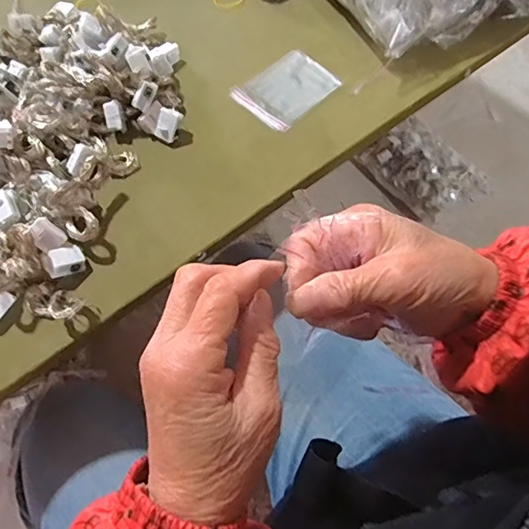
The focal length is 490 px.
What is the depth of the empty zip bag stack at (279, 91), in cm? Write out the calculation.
Opposite edges: (253, 115), (318, 62)
Actual size ≈ 8.2 cm
Apparent size = sqrt((318 - 253)^2 + (115 - 62)^2) = 84 px
Distance from the camera = focal length * actual size / apparent size = 490 * 8.2 / 84 = 47.8 cm
